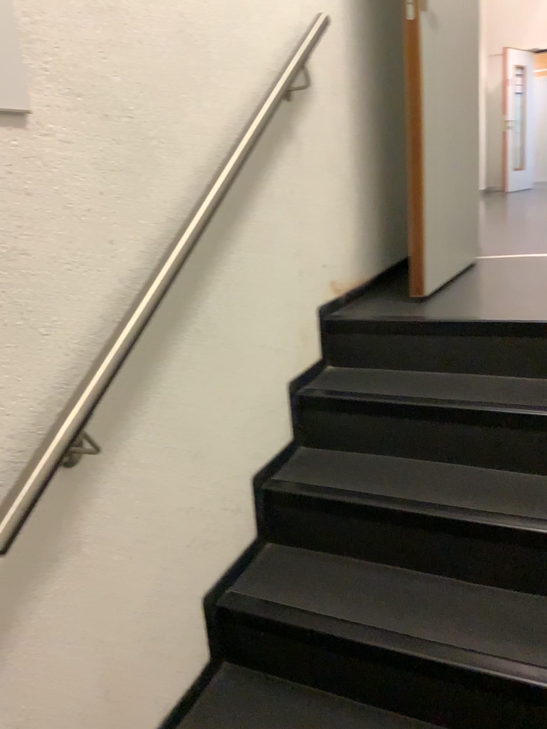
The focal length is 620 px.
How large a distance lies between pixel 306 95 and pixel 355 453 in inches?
42.0

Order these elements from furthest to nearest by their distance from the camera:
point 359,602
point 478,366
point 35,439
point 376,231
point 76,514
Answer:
1. point 376,231
2. point 478,366
3. point 359,602
4. point 76,514
5. point 35,439

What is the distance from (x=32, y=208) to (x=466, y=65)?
2.01 metres

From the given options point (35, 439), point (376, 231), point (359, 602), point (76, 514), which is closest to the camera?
point (35, 439)

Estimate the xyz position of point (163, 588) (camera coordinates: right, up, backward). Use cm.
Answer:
(-24, -48, -134)

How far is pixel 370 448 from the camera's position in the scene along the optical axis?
1792mm

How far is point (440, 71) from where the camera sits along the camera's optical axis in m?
2.40

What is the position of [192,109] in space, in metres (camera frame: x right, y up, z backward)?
(-0.17, 0.55, -1.33)

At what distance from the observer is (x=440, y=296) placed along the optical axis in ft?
7.26

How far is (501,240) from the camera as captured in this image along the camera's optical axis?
3.69 m

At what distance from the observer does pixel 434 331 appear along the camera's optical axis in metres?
1.89

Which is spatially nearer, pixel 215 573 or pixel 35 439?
pixel 35 439

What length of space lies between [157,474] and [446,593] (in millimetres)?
733

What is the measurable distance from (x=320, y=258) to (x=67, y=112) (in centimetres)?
113

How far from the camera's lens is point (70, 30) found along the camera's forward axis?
0.97 metres

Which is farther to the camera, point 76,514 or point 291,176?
point 291,176

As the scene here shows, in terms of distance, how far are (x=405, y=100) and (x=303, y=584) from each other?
1.52 meters

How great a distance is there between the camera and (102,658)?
1.15m

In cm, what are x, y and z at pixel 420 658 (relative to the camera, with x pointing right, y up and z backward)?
(30, -60, -128)

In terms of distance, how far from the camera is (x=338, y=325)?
6.55 ft

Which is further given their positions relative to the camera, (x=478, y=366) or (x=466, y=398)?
(x=478, y=366)

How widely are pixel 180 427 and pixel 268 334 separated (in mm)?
489

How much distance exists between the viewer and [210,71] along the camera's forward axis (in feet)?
4.51
